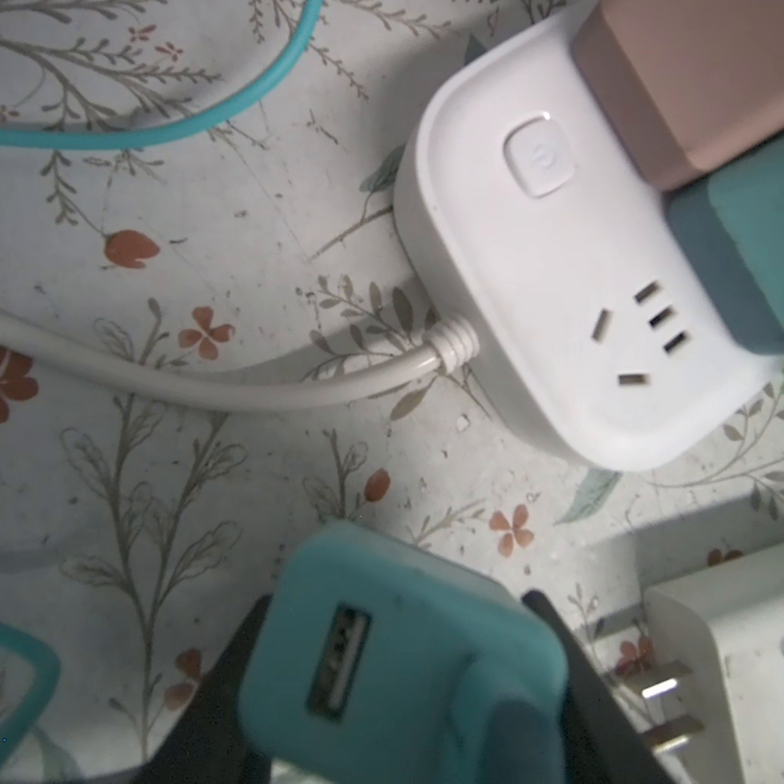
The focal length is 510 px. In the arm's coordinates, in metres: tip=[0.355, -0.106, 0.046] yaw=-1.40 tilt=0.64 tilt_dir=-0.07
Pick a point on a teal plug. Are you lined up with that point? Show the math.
Teal plug: at (404, 682)
Spot straight below the gripper: (392, 626)
Offset right in the picture: about -0.004 m
Offset up in the picture: about 0.005 m (measured parallel to the ground, though from here the point appears below the landing spot)
Picture right, in the arm's axes = (cos(yaw), sin(yaw)) = (cos(-1.40), sin(-1.40)) = (0.170, -0.985)
Picture up, in the arm's axes = (-sin(yaw), cos(yaw)) = (0.985, 0.170)
Move = offset right * picture right + offset up * picture up = -0.004 * (0.170, -0.985) + 0.005 * (0.985, 0.170) = (0.004, 0.005) m
Target = tip + move = (0.355, -0.106) + (0.004, 0.005) = (0.359, -0.101) m
Distance to move = sqrt(0.004^2 + 0.005^2) = 0.006 m
Lined up (within 0.02 m)? 0.006 < 0.02, so yes
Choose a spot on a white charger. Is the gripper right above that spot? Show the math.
White charger: at (782, 636)
Spot straight below the gripper: (392, 626)
Offset right in the picture: about 0.096 m
Offset up in the picture: about -0.012 m
Picture right, in the arm's axes = (cos(yaw), sin(yaw)) = (cos(-1.40), sin(-1.40)) = (0.170, -0.985)
Picture up, in the arm's axes = (-sin(yaw), cos(yaw)) = (0.985, 0.170)
Move = offset right * picture right + offset up * picture up = 0.096 * (0.170, -0.985) + (-0.012) * (0.985, 0.170) = (0.005, -0.097) m
Target = tip + move = (0.355, -0.106) + (0.005, -0.097) = (0.360, -0.203) m
Distance to move = sqrt(0.005^2 + (-0.097)^2) = 0.097 m
Lined up (within 0.02 m)? 0.097 >= 0.02, so no
